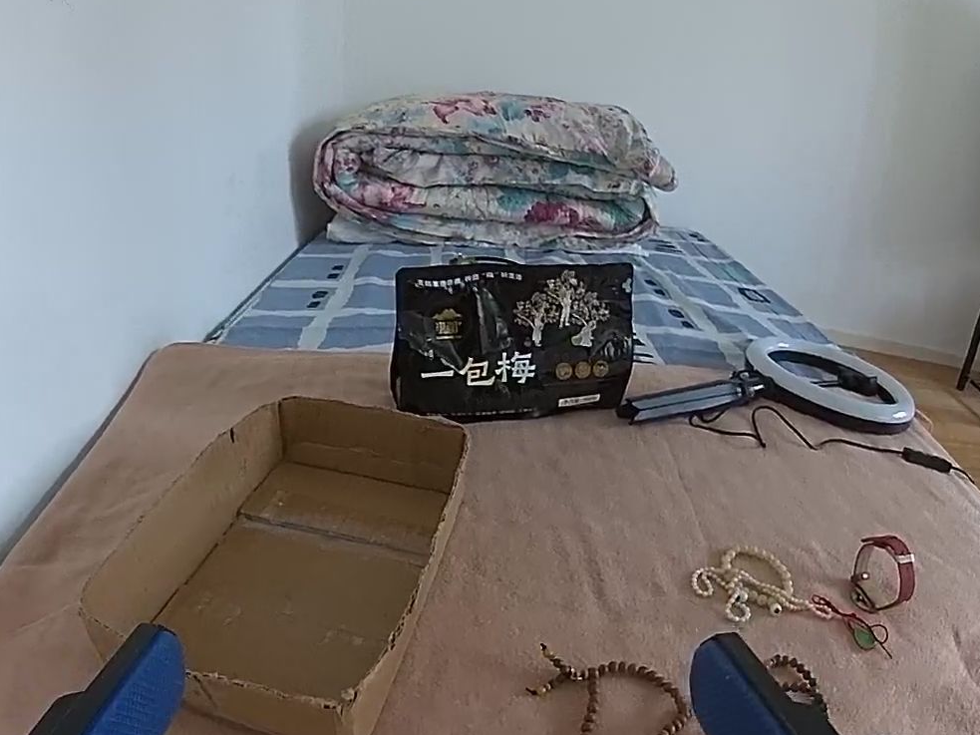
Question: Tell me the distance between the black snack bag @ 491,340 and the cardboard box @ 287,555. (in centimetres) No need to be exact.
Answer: 27 cm.

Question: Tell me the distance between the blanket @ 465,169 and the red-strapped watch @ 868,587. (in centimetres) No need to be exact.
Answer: 106 cm.

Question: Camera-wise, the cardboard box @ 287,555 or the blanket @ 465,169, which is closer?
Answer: The cardboard box.

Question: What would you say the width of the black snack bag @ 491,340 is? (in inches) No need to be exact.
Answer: 6 in.

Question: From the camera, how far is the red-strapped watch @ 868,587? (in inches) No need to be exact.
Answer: 15 in.

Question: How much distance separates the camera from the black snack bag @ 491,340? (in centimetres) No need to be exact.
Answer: 56 cm.

